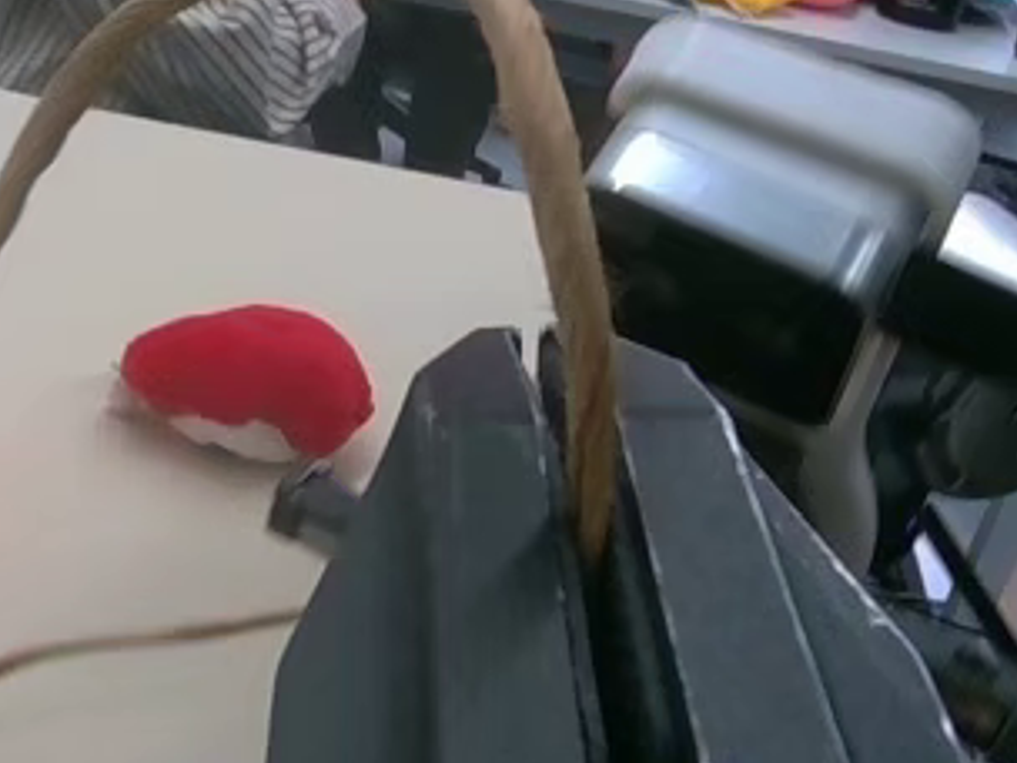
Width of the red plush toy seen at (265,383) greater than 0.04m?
yep

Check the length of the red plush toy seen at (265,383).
0.073m

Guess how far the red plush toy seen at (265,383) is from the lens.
0.418m

